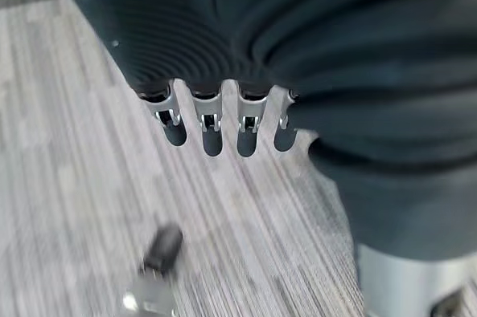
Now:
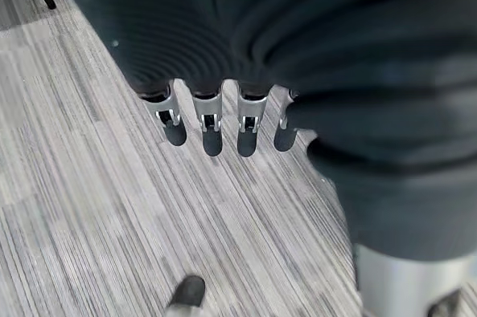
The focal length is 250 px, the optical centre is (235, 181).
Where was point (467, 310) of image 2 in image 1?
hidden
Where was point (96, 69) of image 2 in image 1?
hidden
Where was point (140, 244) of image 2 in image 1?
[136, 197]
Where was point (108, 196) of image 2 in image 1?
[113, 152]
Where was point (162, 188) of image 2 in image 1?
[162, 151]
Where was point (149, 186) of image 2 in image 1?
[150, 148]
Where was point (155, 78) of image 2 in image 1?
on the gripper
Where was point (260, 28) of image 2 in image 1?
on the gripper
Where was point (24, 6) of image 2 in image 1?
out of view
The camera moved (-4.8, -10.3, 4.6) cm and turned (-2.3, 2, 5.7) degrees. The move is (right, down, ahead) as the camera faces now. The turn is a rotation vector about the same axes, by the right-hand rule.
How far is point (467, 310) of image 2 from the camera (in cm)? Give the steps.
Same point in image 1: hidden, so can't triangulate
Depth ≈ 60.0 cm
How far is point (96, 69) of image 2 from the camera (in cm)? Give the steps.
Same point in image 1: hidden, so can't triangulate
Depth ≈ 68.3 cm
